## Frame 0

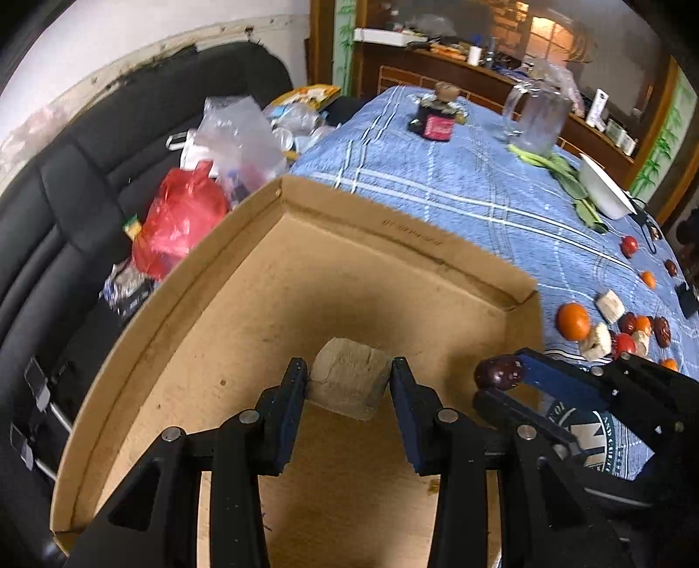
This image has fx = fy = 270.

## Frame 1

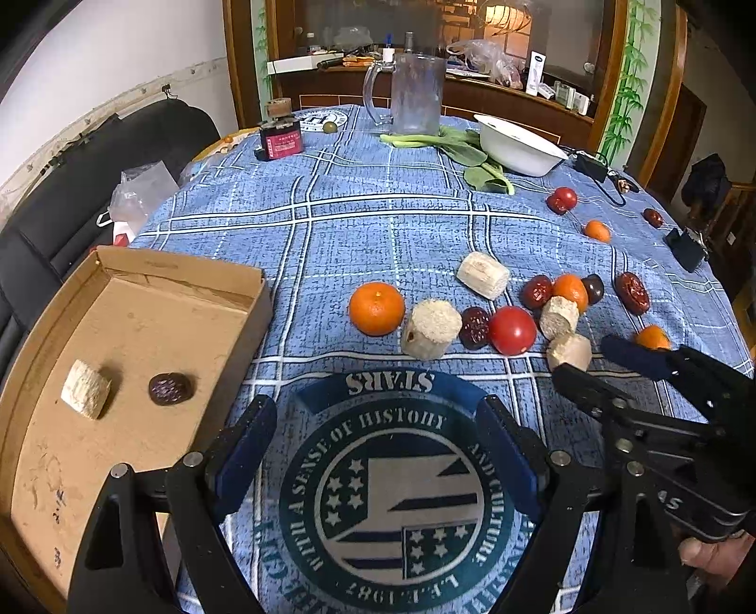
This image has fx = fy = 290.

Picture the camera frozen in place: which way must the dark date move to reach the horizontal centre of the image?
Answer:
right
